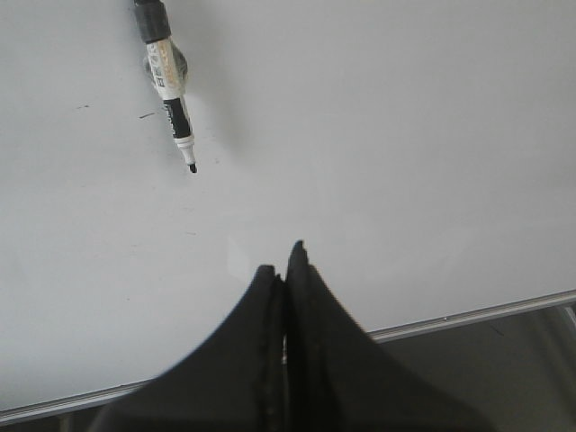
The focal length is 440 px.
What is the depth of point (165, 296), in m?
0.40
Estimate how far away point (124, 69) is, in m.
0.32
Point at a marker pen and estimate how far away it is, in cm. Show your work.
Location: (166, 67)
Opposite edges: (157, 89), (184, 78)
Size in pixels = √((184 − 157)² + (89 − 78)²) = 29 px
Physical size ≈ 2.1 cm
Distance = focal length × physical size ÷ size in pixels = 440 × 2.1 ÷ 29 = 31.9 cm
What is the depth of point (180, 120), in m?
0.31
